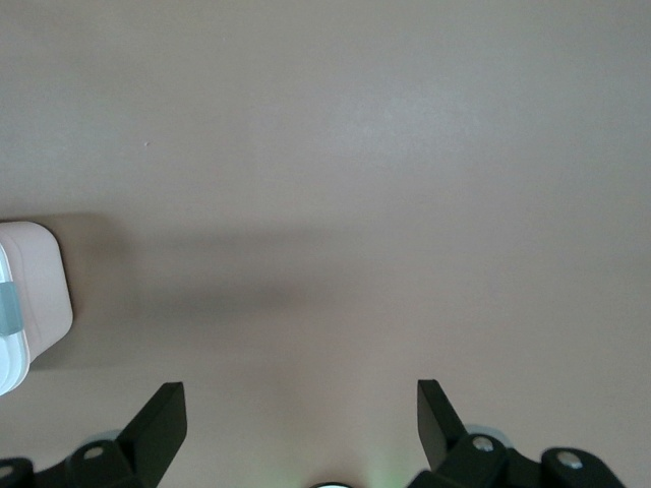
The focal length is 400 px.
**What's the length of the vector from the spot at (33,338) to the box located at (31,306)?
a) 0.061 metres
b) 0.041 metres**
b

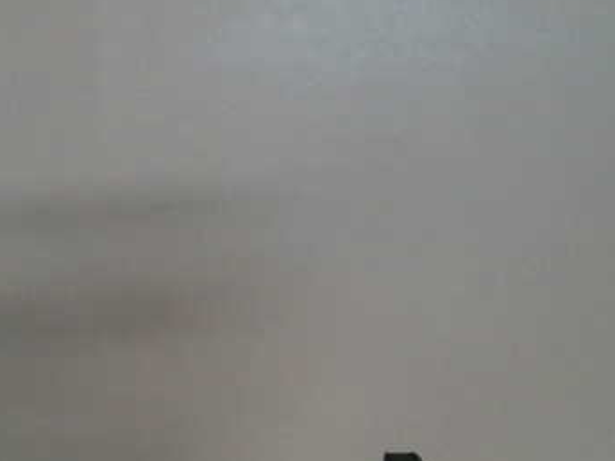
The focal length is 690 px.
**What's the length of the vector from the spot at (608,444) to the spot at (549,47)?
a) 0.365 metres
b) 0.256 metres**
a

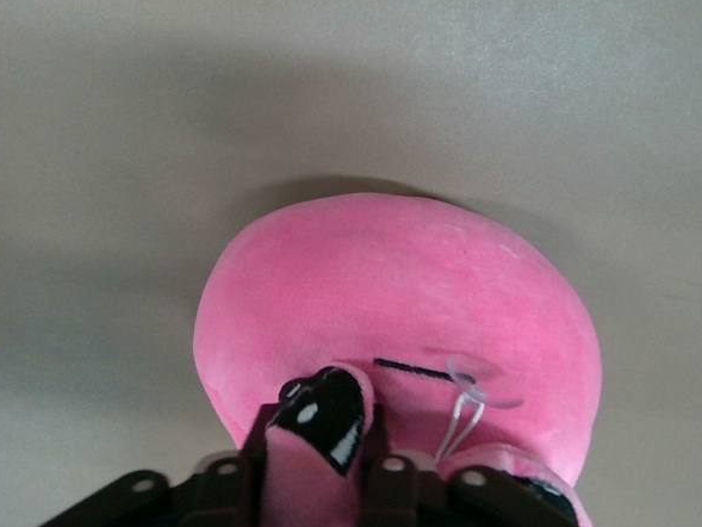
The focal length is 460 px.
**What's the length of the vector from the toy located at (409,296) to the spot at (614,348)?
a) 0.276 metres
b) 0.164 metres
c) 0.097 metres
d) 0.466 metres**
b

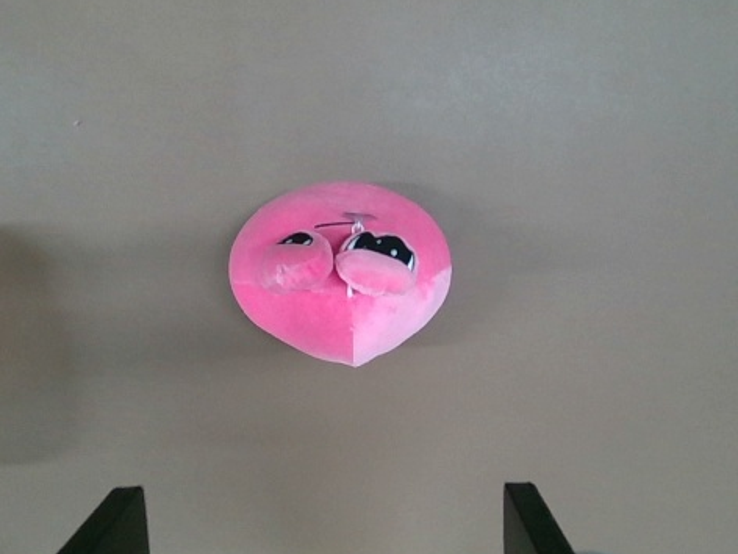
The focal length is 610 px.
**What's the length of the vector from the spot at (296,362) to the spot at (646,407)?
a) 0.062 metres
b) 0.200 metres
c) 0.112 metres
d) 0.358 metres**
d

